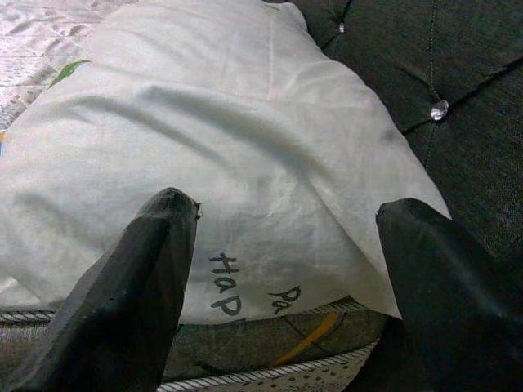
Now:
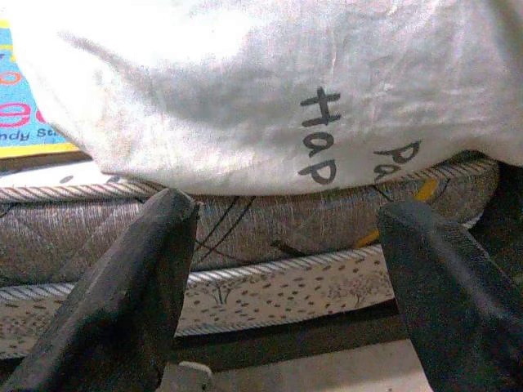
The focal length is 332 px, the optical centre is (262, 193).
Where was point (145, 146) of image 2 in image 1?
hidden
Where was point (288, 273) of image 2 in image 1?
[206, 389]
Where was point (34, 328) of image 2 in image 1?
out of view
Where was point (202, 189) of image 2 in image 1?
hidden
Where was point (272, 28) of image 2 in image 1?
hidden
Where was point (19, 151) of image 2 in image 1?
out of view
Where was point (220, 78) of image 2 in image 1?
hidden
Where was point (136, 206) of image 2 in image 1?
hidden
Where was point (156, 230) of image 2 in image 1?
on the gripper
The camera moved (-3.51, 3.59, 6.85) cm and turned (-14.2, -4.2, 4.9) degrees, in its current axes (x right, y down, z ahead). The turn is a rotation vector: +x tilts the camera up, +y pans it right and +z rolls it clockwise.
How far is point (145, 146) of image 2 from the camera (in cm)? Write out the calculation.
Same point in image 1: hidden, so can't triangulate
Estimated depth ≈ 16.0 cm
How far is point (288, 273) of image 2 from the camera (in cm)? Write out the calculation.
Same point in image 1: (206, 389)
Lens distortion: small
Without the rotation = (206, 389) rotated by (14.2, 4.2, -4.9) degrees = (247, 292)
Shift in x = 247 - 288 = -41 px
Pixels from centre = 247 - 262 = -15 px
Depth = (focal length × move right - pixels from centre × move ahead) / shift = (332 × (-3.51) - (-15) × 6.85) / (-41) = (-1165.32 - (-102.75)) / (-41) = -1062.57 / (-41) = 25.9 cm
